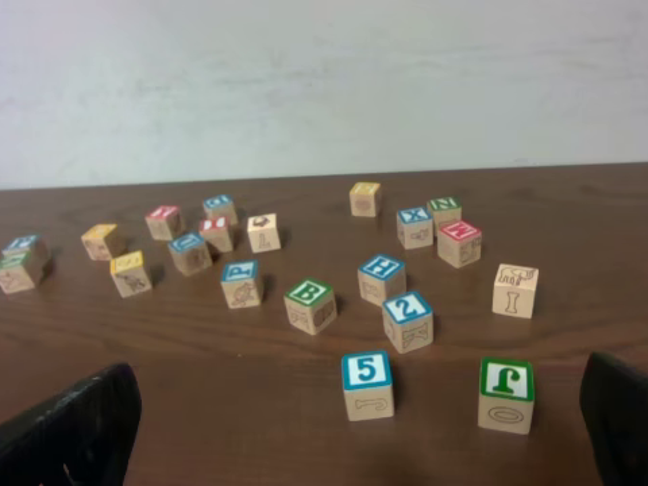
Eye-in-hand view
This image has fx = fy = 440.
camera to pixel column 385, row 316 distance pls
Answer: Pixel column 385, row 316 sits about 13 in away.
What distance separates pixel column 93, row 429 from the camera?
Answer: Around 3 in.
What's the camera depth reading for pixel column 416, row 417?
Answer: Looks like 11 in.
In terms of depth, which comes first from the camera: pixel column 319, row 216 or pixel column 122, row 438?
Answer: It's pixel column 122, row 438.
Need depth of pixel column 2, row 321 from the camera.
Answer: Close to 17 in.
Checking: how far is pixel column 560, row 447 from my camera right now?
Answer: It's about 10 in away.
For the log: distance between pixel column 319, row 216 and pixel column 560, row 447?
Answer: Estimated: 14 in.
